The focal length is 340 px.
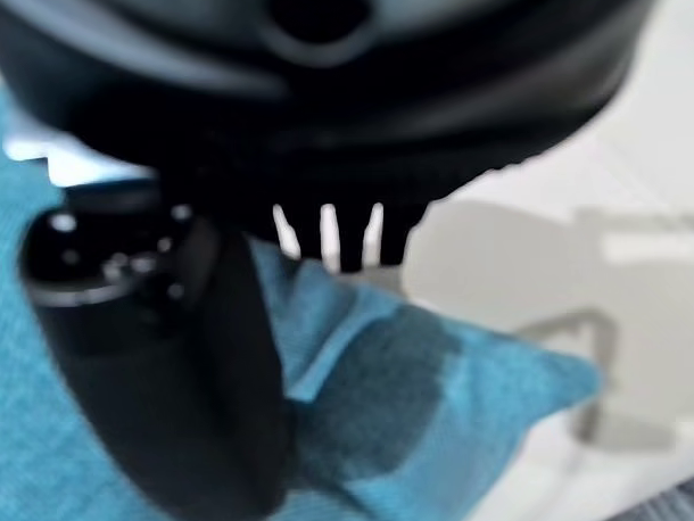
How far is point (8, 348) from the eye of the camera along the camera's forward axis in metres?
0.09

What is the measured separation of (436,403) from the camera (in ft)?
0.34

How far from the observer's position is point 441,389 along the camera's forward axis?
0.10m

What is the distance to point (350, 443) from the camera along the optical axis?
9.7cm

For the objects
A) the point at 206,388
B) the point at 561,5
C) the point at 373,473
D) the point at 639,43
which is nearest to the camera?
the point at 561,5

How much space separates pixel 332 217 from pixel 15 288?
0.308 ft

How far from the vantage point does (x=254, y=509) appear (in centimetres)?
7.6

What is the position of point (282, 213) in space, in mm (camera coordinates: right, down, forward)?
(-21, -15, 113)

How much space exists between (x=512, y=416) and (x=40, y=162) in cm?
13.6

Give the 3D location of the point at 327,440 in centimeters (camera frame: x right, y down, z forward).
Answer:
(-0.6, 5.2, 9.7)

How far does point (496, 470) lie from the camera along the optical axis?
11.3 cm

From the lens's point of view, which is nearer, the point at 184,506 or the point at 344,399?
the point at 184,506

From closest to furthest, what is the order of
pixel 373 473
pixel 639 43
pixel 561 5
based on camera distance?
pixel 561 5 → pixel 373 473 → pixel 639 43

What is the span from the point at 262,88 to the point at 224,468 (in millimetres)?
70

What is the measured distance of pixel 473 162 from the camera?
62mm

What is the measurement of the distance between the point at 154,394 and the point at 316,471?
5.7 centimetres

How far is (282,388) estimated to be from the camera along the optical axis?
80 millimetres

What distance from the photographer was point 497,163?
6.3 cm

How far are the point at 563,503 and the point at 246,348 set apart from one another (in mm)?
151

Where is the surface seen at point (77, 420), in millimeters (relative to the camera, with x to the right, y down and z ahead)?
(-71, 42, 89)

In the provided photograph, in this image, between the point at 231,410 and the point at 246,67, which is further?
the point at 231,410

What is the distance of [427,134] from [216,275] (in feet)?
0.14

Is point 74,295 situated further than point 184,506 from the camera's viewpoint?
No
